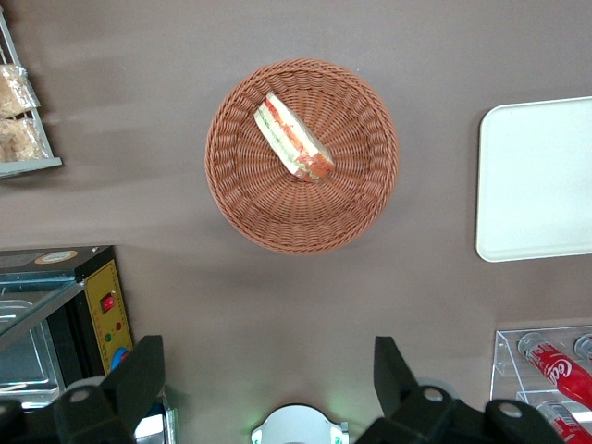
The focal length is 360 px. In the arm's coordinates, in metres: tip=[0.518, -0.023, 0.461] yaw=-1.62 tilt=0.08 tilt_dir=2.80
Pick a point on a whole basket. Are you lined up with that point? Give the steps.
Whole basket: pixel (240, 199)
Where the gripper would land: (295, 193)
Error right in the image ≈ -0.091 m
Error up in the image ≈ -0.007 m
Image right, in the arm's axes = (cos(yaw), sin(yaw)) = (cos(-1.62), sin(-1.62)) = (-0.049, -0.999)
Image up, in the arm's axes = (-sin(yaw), cos(yaw)) = (0.999, -0.049)
Move = error right × image right + error up × image up = -0.091 × (-0.049, -0.999) + (-0.007) × (0.999, -0.049) = (-0.003, 0.091) m
New position = tip + move = (0.518, -0.023) + (-0.003, 0.091) = (0.515, 0.068) m
Distance to move = √((-0.003)² + 0.091²) = 0.091 m
Lined up (within 0.02 m)? 0.091 ≥ 0.02, so no
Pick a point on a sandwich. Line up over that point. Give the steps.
Sandwich: pixel (294, 138)
Where the gripper would land: (295, 193)
Error right in the image ≈ 0.002 m
Error up in the image ≈ 0.089 m
Image right, in the arm's axes = (cos(yaw), sin(yaw)) = (cos(-1.62), sin(-1.62)) = (-0.049, -0.999)
Image up, in the arm's axes = (-sin(yaw), cos(yaw)) = (0.999, -0.049)
Move = error right × image right + error up × image up = 0.002 × (-0.049, -0.999) + 0.089 × (0.999, -0.049) = (0.089, -0.006) m
New position = tip + move = (0.518, -0.023) + (0.089, -0.006) = (0.607, -0.029) m
Distance to move = √(0.089² + (-0.006)²) = 0.089 m
Already lined up (within 0.02 m)? 0.089 ≥ 0.02, so no
